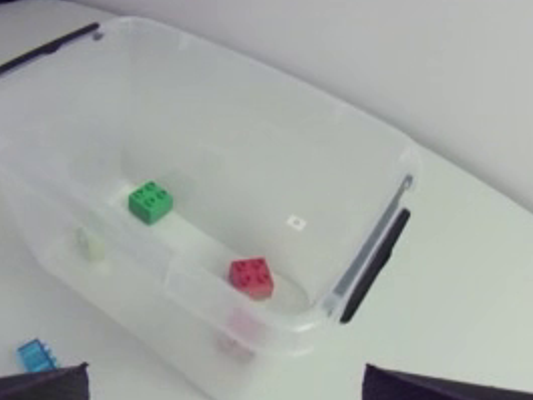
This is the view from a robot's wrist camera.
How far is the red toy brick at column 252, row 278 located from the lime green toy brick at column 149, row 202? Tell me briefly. 12.7 centimeters or so.
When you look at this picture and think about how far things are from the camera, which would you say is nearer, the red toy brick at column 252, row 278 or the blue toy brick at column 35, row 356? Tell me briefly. The blue toy brick, by the look of it.
